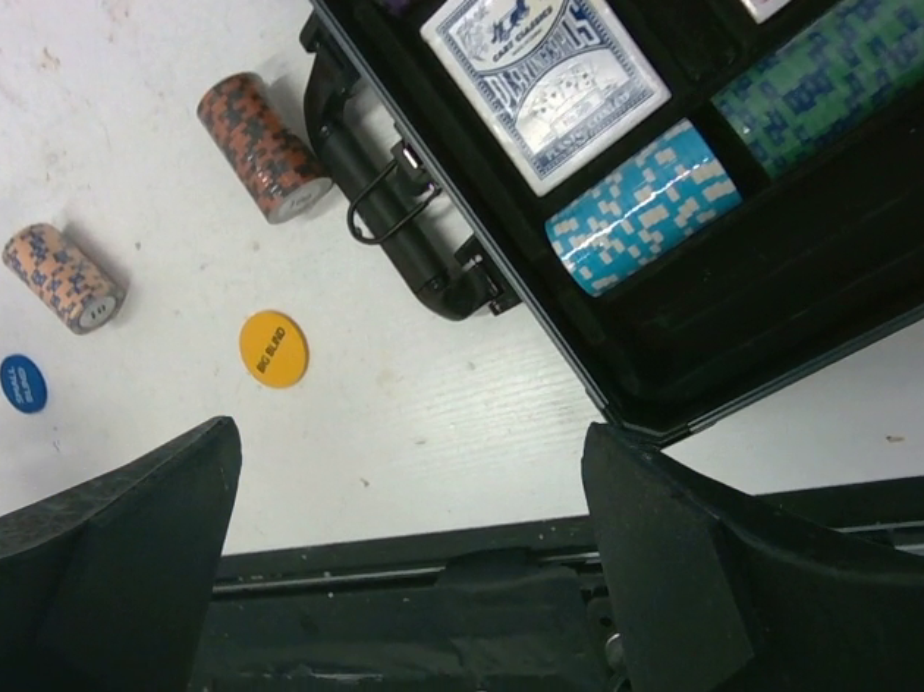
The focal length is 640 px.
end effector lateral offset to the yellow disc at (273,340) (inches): left 3.4
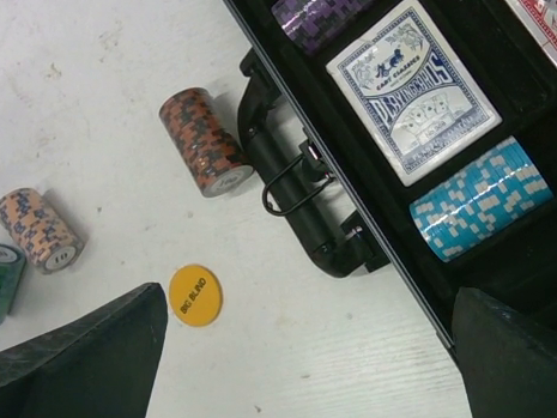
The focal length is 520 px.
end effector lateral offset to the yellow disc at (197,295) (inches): left 3.6
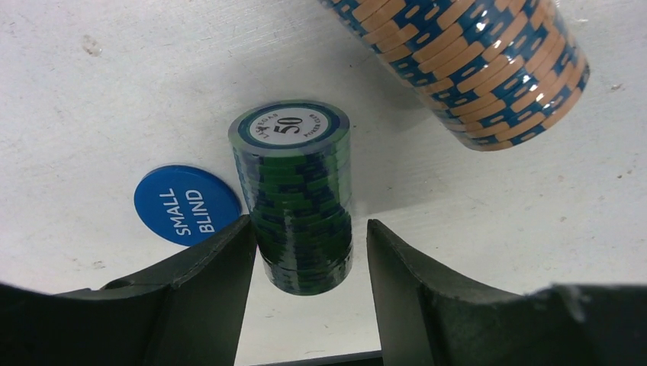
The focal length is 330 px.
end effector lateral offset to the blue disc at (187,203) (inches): left 2.3
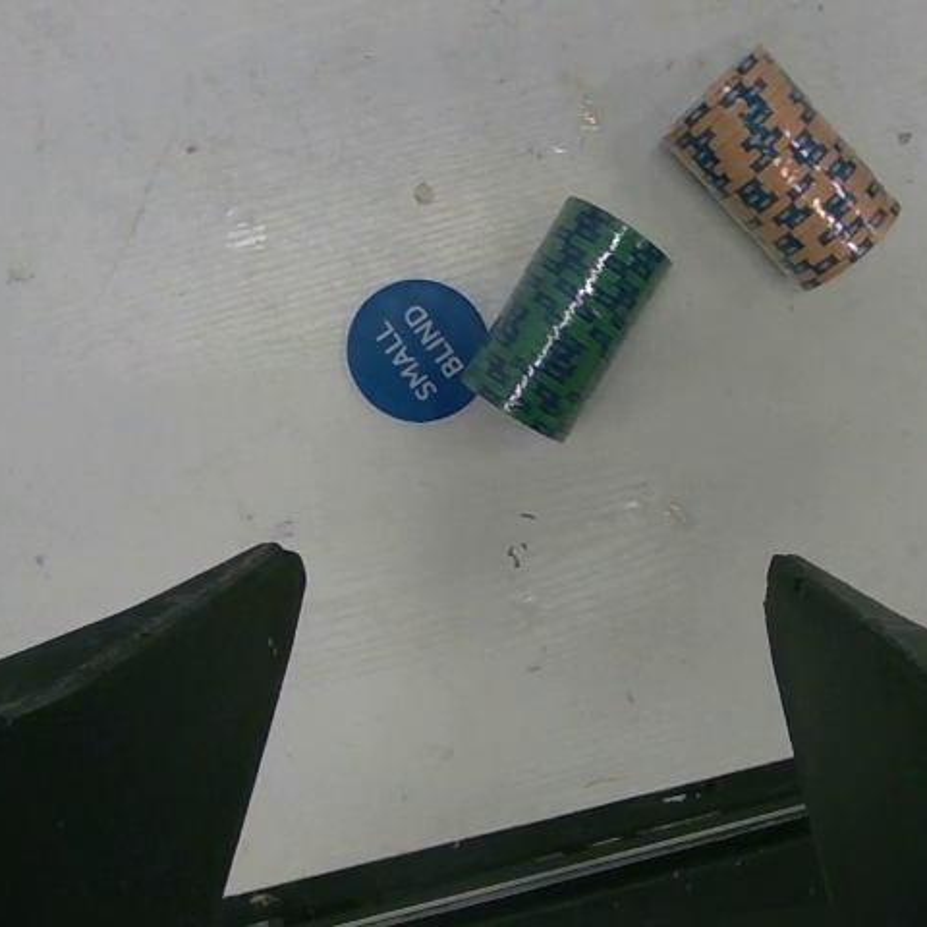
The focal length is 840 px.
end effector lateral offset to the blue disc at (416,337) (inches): left 1.8
